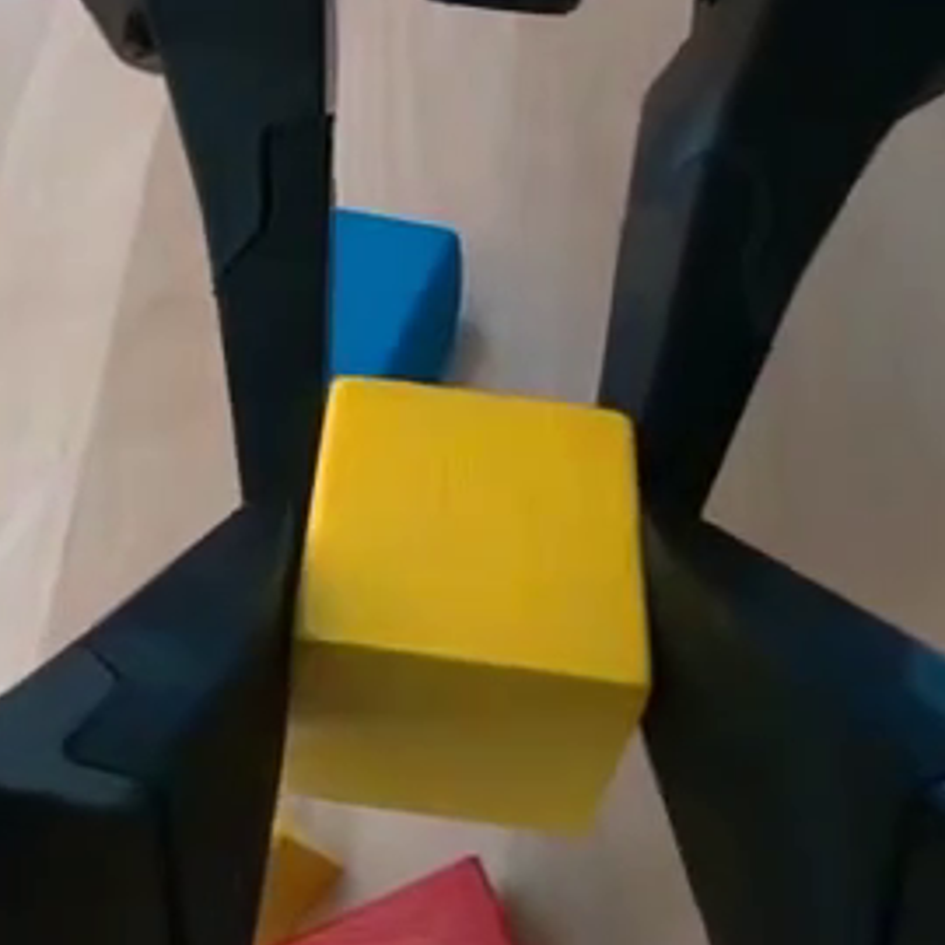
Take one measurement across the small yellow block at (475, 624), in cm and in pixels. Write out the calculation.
Actual span ≈ 4.0 cm
Endpoints: (450, 813), (507, 397)
Span in pixels = √((507 − 450)² + (813 − 397)²) = 420 px
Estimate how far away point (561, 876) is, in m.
0.177
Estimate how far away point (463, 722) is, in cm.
9.9
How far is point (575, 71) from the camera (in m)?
0.267
